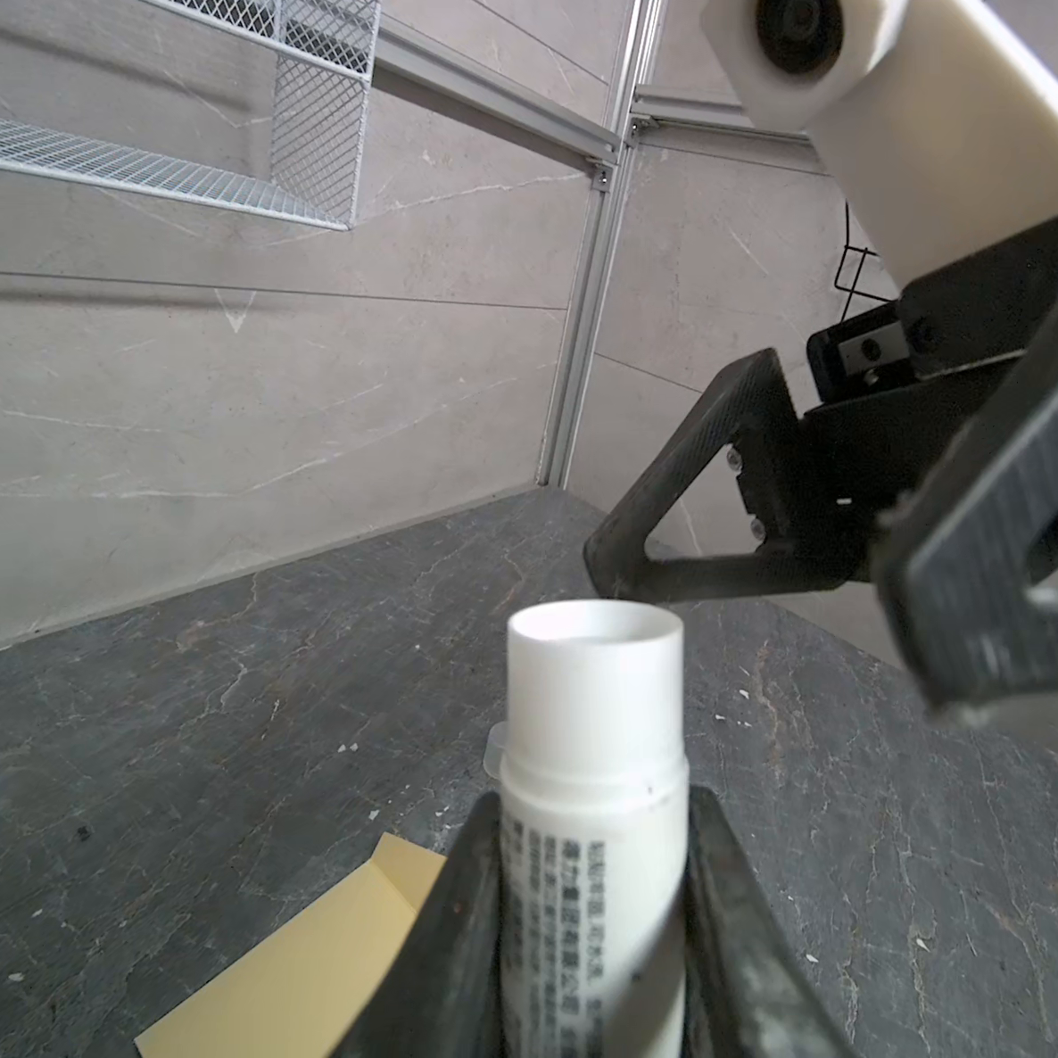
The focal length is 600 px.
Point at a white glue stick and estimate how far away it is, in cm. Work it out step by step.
Pixel: (595, 762)
Edges: (501, 829), (686, 829)
Apparent size = 686 - 501 = 185 px
Real size ≈ 2.2 cm
Depth = focal length * real size / apparent size = 600 * 2.2 / 185 = 7.1 cm
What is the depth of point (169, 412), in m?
0.460
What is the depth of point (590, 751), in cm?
6.8
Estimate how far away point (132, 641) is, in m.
0.426
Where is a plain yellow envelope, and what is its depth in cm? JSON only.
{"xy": [280, 1004], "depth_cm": 26.5}
